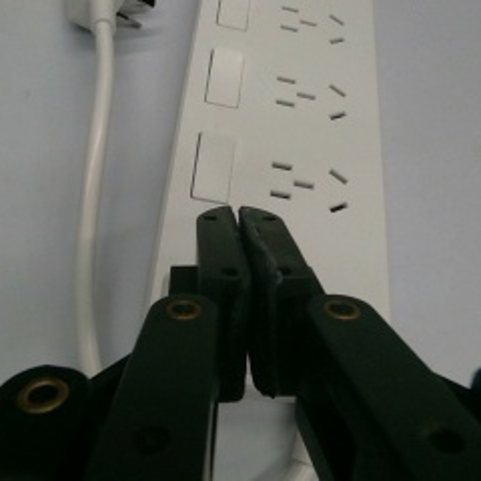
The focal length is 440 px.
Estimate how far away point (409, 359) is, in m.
0.063
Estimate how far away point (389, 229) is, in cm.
19.6
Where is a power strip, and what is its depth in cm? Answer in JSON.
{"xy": [303, 129], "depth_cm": 17.8}
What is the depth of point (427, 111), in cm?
22.8
